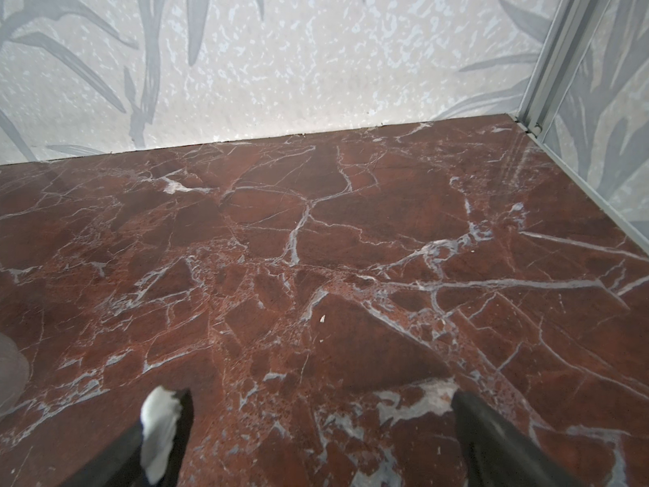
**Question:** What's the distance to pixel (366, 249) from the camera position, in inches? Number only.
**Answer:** 9.5

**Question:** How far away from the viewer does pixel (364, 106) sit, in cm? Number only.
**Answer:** 41.1

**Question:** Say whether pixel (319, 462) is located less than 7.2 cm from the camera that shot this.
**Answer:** No.

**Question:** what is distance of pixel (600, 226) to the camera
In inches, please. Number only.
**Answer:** 9.3

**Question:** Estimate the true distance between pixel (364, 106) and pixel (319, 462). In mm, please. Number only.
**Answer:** 405

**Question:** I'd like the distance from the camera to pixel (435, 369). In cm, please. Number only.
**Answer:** 17.3

